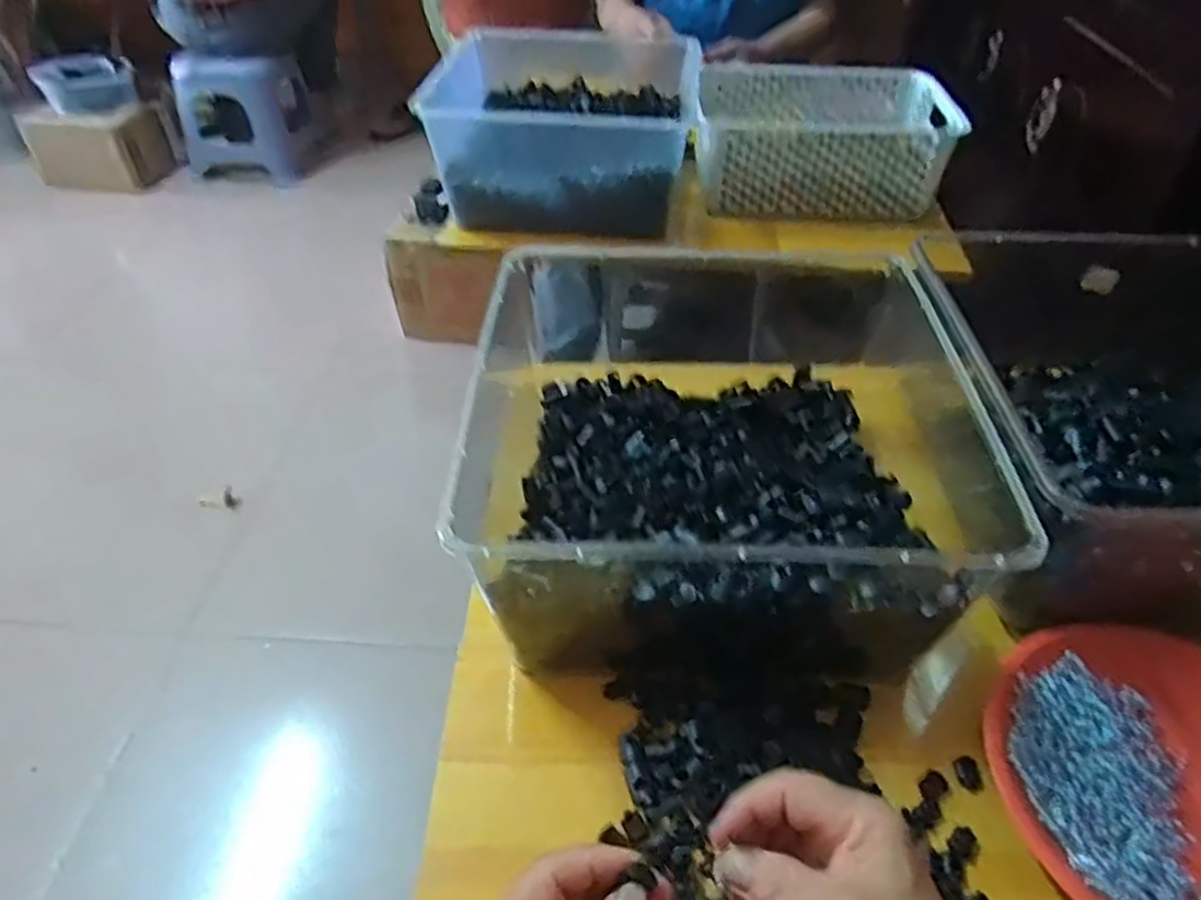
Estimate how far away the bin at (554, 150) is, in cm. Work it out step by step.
Opposite edges: (410, 105), (697, 105)
Actual size ≈ 34.6 cm
Size in pixels = 697 − 410 = 287 px
Focal length ≈ 780 px
Distance from the camera = focal length × actual size ÷ size in pixels = 780 × 34.6 ÷ 287 = 94.0 cm
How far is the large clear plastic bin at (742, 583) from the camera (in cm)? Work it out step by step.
Opposite edges: (439, 531), (1046, 531)
Actual size ≈ 40.8 cm
Size in pixels = 1046 − 439 = 607 px
Distance from the camera = focal length × actual size ÷ size in pixels = 780 × 40.8 ÷ 607 = 52.4 cm
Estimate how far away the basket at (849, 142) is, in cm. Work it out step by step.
Opposite edges: (697, 120), (971, 129)
Actual size ≈ 33.8 cm
Size in pixels = √((971 − 697)² + (129 − 120)²) = 274 px
Distance from the camera = focal length × actual size ÷ size in pixels = 780 × 33.8 ÷ 274 = 96.2 cm
